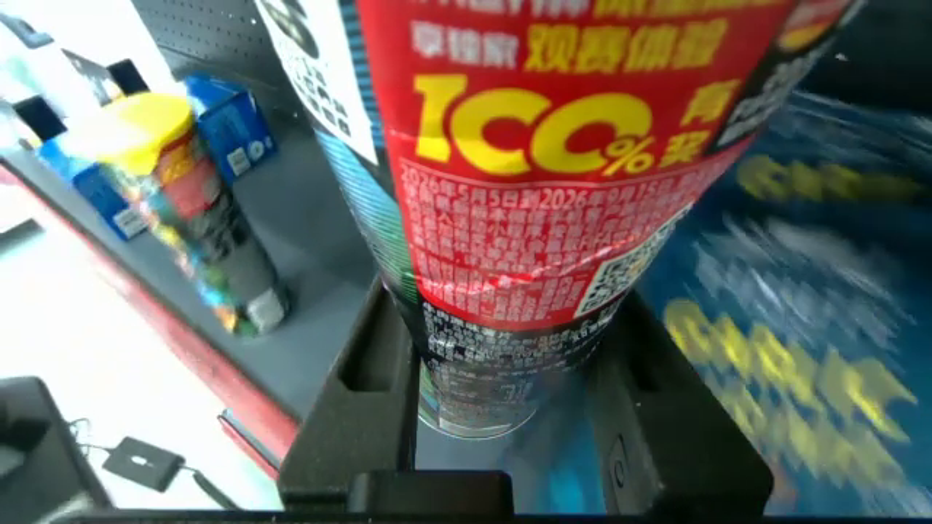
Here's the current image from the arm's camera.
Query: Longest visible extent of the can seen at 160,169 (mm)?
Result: 212mm.
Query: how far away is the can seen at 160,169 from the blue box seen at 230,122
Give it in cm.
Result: roughly 31.6cm
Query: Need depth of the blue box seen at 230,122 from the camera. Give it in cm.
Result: 58.0cm or so.
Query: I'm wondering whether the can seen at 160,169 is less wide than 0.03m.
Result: no
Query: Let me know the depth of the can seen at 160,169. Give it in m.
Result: 0.300m.
